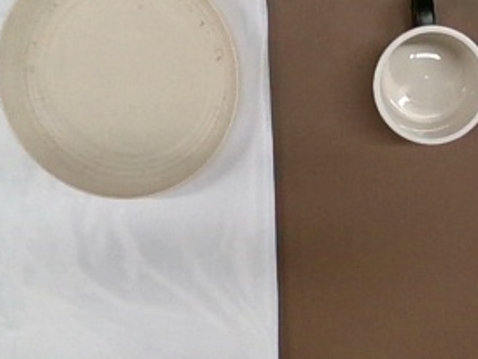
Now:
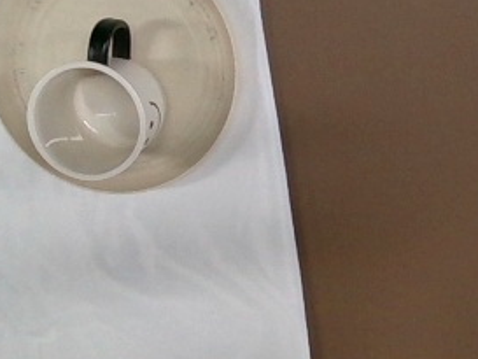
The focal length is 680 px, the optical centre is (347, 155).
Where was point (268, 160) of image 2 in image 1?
[259, 182]
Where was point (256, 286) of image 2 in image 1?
[233, 304]
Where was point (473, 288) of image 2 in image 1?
[445, 330]
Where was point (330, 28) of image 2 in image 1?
[332, 62]
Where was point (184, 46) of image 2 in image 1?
[191, 63]
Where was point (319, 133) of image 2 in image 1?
[311, 162]
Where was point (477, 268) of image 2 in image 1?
[451, 311]
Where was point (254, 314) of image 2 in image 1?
[228, 331]
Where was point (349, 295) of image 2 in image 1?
[323, 323]
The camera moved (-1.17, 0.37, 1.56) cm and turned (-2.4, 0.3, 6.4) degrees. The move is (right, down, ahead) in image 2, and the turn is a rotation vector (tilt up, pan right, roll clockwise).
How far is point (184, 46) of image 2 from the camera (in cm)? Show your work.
Same point in image 1: (191, 63)
Lens distortion: small
Corrected for the turn = (191, 63) rotated by (2.4, -0.3, -6.4) degrees = (175, 52)
Parallax in x = 175 - 184 = -9 px, too small to triangulate
Estimated depth ≈ 60.7 cm
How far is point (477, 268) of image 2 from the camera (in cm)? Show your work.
Same point in image 1: (451, 311)
Lens distortion: small
Corrected for the turn = (451, 311) rotated by (2.4, -0.3, -6.4) degrees = (462, 269)
Parallax in x = 462 - 477 = -15 px
Pixels from centre = 462 - 347 = 115 px
Depth = (focal length × move right - pixels from centre × move ahead) / parallax = (680 × (-1.17) - 115 × 1.56) / (-15) = (-795.6 - 179.4) / (-15) = -975 / (-15) = 65.0 cm
